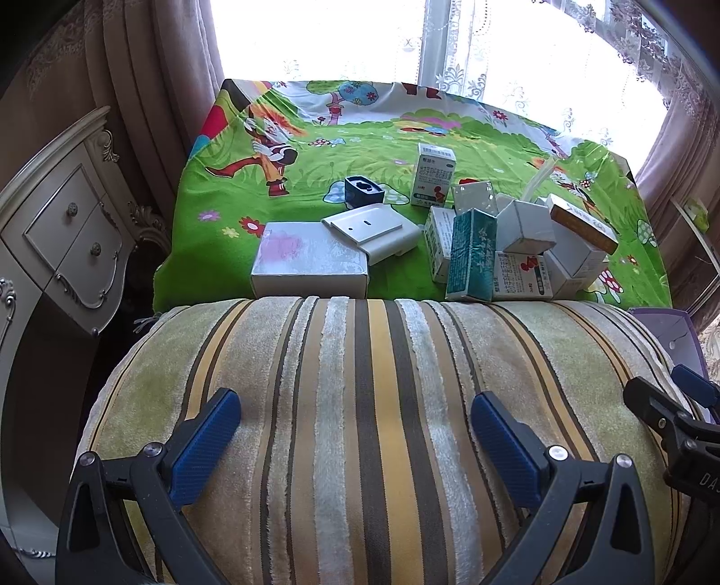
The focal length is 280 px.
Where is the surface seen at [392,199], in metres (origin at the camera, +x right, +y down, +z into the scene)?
(0.045, -0.134, 0.311)

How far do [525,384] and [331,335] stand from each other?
100 millimetres

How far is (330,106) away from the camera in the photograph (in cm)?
50.3

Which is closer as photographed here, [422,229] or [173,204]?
[422,229]

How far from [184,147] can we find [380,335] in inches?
26.28

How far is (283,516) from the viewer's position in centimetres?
7.3

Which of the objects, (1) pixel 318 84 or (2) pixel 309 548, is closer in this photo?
(2) pixel 309 548

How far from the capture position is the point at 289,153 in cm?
38.7

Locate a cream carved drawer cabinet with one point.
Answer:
(63, 243)

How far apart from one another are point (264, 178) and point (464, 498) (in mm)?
392

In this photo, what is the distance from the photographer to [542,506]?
0.043 metres

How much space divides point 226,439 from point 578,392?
0.538 feet

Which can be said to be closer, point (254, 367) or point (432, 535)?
point (432, 535)

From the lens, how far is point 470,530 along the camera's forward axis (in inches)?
2.64

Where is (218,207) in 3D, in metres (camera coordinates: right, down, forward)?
(-0.144, -0.110, 0.254)

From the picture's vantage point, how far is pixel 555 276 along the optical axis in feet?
0.686

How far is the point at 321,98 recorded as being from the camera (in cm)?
50.1

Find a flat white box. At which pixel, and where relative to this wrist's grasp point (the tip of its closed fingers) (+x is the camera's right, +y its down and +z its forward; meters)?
[311,266], offset (-0.033, -0.068, 0.074)

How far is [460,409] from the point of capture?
0.356ft
